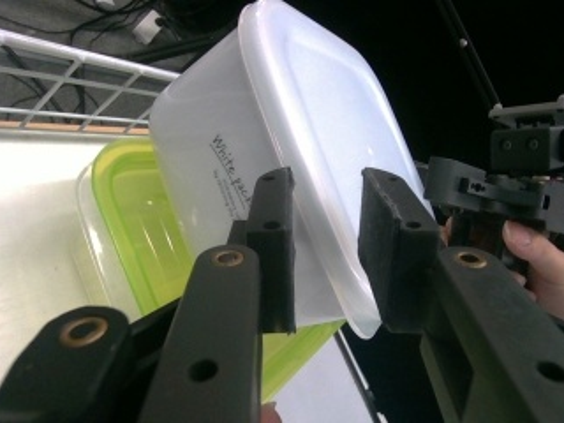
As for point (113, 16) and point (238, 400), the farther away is point (113, 16).
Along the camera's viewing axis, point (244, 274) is 64 millimeters out.
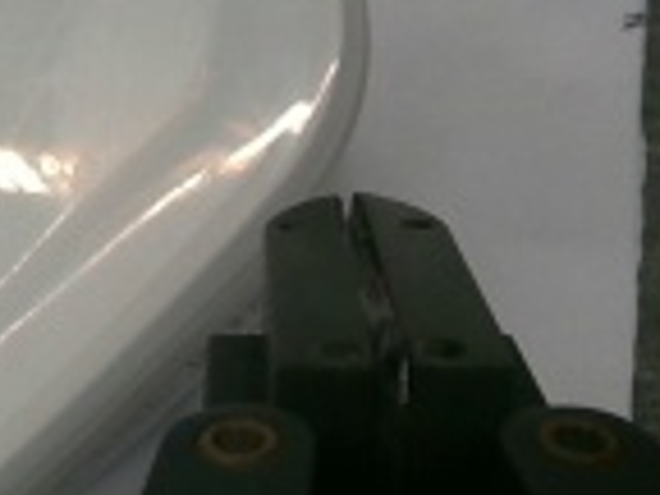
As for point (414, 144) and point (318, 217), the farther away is point (414, 144).
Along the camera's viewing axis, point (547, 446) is 73 millimeters out.
